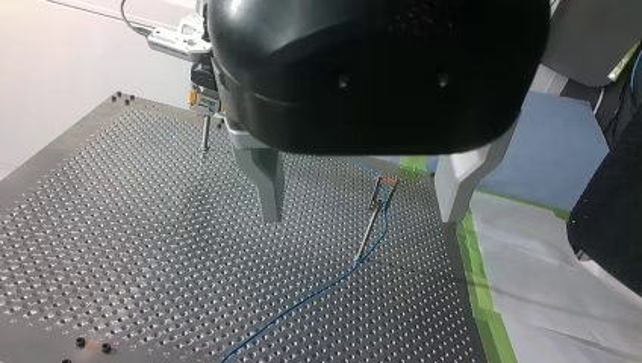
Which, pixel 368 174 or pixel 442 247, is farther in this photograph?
pixel 368 174

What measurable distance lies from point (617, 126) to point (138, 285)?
1.38m

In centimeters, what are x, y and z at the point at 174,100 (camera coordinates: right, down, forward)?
(-51.7, -32.6, 157.8)

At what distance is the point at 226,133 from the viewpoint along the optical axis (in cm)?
105.2

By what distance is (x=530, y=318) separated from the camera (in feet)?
2.58

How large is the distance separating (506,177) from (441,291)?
59.8 cm

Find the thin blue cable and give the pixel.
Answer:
(327, 288)

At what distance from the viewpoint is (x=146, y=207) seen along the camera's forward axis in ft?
2.52

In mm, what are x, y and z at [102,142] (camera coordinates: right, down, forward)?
(-433, -102, 893)

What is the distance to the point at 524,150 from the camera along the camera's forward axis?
4.354ft

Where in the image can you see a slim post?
[377,210]

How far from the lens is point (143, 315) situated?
0.59m

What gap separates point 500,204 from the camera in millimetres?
1106

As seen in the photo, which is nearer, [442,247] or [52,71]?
[442,247]

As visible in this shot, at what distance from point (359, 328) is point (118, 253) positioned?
0.36 metres

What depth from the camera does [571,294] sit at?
0.89 m

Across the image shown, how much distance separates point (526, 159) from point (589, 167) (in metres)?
0.18

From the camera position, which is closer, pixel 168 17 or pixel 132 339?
pixel 132 339

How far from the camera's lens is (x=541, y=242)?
40.27 inches
